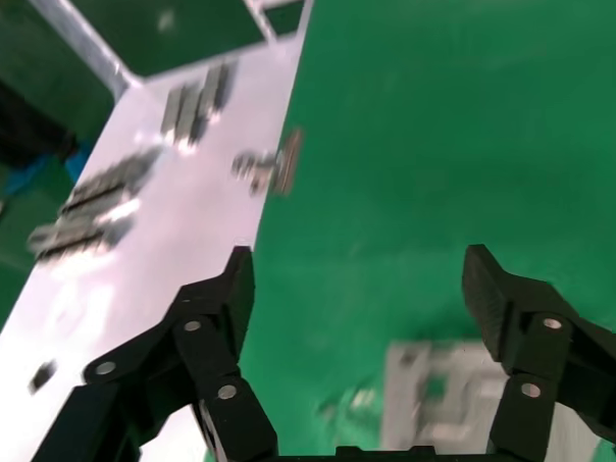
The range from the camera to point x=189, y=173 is 26.7 inches.
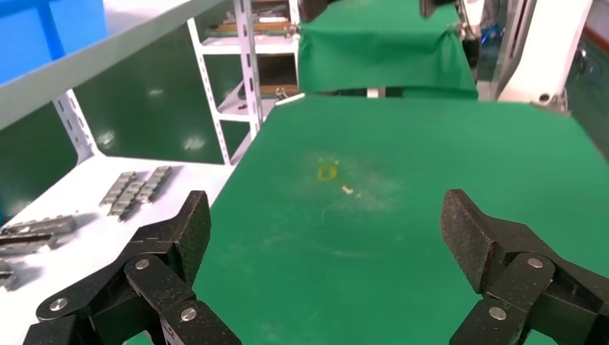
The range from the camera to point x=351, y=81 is 55.5 inches.
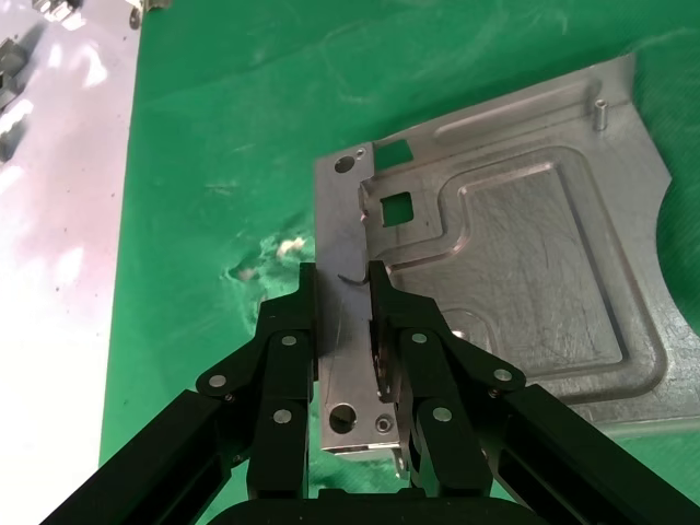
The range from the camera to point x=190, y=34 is 10.8 inches.
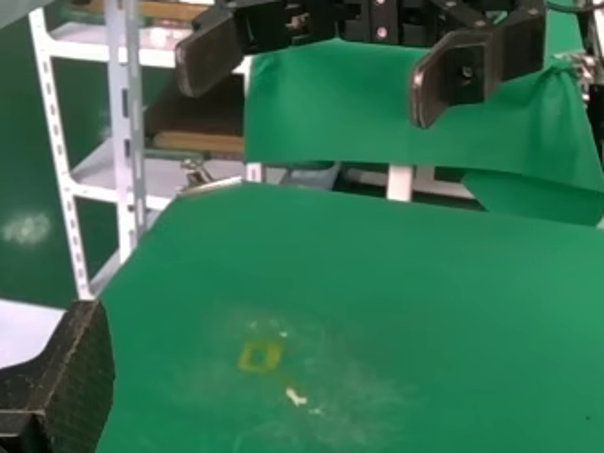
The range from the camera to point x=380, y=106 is 56.6 inches.
